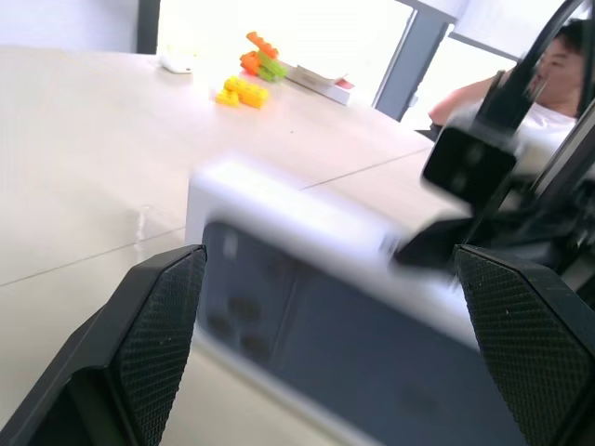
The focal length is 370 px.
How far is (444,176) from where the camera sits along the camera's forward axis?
17.0cm

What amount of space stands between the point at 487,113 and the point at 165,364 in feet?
0.578

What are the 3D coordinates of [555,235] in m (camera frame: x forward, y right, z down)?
(0.147, 0.105, 0.004)

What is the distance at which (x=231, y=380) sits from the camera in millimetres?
196

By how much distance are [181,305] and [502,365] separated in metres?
0.072

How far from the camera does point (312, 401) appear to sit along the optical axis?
18.9 cm

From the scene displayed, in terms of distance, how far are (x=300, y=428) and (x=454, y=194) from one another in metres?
0.140

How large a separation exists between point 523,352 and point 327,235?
3.29 inches

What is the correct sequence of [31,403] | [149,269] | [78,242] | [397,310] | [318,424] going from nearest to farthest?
[31,403]
[149,269]
[397,310]
[318,424]
[78,242]

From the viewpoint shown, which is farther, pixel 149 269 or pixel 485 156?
pixel 485 156

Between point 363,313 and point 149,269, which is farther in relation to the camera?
point 363,313

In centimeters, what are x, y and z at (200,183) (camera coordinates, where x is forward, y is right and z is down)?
(15.5, -4.1, -1.7)

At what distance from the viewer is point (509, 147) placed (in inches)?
6.18

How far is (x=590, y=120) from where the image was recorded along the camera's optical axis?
13.1 centimetres

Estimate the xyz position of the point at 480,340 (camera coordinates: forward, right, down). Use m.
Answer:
(0.090, 0.045, 0.029)

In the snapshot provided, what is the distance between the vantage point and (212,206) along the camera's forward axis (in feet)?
0.514

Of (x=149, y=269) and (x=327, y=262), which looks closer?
(x=149, y=269)

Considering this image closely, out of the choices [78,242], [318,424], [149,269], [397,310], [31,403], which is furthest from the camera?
[78,242]

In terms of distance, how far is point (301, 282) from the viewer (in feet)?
0.508

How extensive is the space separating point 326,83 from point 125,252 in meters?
0.553

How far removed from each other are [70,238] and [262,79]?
19.57 inches

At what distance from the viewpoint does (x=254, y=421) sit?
0.602 feet

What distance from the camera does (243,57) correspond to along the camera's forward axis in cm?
61.9
